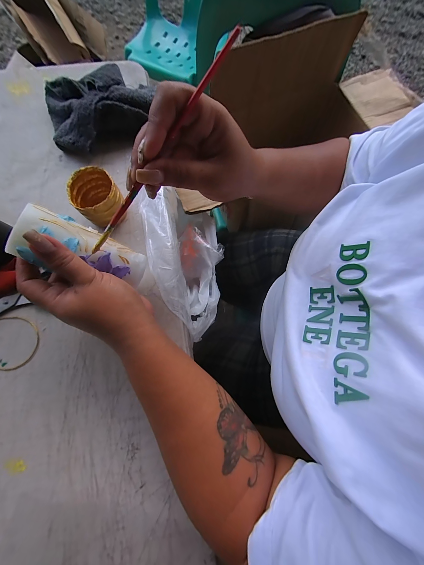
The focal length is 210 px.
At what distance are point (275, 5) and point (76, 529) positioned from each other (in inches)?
40.32

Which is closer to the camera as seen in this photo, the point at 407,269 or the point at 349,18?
the point at 407,269

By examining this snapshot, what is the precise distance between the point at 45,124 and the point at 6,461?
46.2cm

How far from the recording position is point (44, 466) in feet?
0.711

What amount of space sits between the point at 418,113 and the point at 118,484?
476mm

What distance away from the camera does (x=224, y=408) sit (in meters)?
0.199

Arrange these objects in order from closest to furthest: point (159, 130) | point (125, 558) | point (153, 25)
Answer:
point (159, 130)
point (125, 558)
point (153, 25)

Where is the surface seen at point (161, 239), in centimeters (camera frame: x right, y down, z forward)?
(-7.2, -6.1, 28.9)

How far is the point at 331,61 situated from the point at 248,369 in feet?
2.347

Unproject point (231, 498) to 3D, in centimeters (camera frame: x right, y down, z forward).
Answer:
(1.6, 17.6, 16.7)

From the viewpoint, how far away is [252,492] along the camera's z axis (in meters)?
0.171

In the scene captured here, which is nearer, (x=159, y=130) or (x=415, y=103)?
(x=159, y=130)

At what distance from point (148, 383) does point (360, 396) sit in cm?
16.4

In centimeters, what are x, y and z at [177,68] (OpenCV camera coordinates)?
(-14.9, -93.3, 89.7)

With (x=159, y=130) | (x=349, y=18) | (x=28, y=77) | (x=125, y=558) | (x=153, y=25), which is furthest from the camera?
(x=153, y=25)

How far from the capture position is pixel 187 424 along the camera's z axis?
0.579 feet

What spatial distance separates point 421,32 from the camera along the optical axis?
5.081 ft

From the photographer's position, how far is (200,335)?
0.345 meters

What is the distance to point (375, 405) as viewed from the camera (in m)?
0.138

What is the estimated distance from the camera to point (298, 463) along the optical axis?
190mm

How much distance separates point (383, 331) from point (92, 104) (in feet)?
1.393

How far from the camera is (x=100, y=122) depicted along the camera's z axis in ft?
0.965

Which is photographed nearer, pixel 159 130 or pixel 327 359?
pixel 159 130
